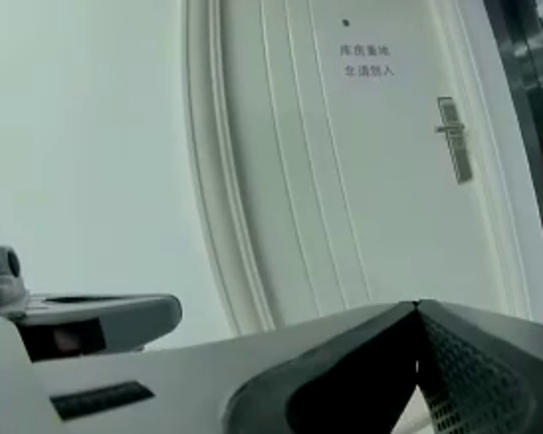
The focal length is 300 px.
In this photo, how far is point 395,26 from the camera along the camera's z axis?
885mm

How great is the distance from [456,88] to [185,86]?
0.92 meters

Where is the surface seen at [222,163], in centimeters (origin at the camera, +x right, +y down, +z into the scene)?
(-13.2, -13.8, 84.7)

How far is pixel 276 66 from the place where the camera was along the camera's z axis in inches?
34.61

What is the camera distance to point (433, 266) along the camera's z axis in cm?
92.2

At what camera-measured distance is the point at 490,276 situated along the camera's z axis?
934 mm

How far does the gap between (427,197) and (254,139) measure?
1.925 ft

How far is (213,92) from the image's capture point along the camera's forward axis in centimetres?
83.7

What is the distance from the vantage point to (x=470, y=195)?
0.92 metres

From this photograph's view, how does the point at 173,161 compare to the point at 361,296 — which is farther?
the point at 361,296

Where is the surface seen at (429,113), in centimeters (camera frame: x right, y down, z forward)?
(52.8, -35.9, 90.2)

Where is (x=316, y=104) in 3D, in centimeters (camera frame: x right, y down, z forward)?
(11.9, -34.2, 88.8)

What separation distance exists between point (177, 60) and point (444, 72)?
0.91 meters

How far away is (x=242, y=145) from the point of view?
88.6cm

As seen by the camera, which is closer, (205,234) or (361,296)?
(205,234)

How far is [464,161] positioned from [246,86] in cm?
79.3

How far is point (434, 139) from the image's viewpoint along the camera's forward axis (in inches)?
35.75

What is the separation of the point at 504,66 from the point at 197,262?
133.4 centimetres

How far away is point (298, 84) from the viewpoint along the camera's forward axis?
0.88 metres

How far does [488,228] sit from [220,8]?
1216 millimetres
